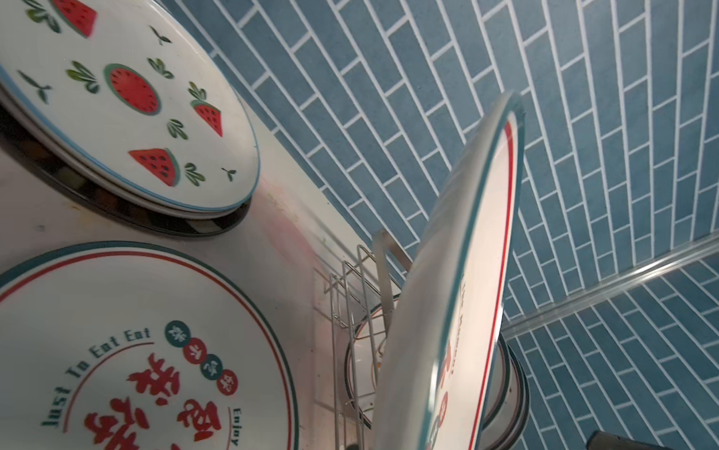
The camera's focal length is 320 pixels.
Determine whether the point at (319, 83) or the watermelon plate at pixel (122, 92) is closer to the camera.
The watermelon plate at pixel (122, 92).
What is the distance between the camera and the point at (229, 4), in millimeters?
482 millimeters.
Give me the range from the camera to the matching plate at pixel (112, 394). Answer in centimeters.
17.0 centimeters.
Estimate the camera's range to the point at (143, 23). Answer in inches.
12.8 inches.
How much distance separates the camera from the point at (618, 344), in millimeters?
730 millimeters.
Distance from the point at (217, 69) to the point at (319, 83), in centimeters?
19.6 centimeters.
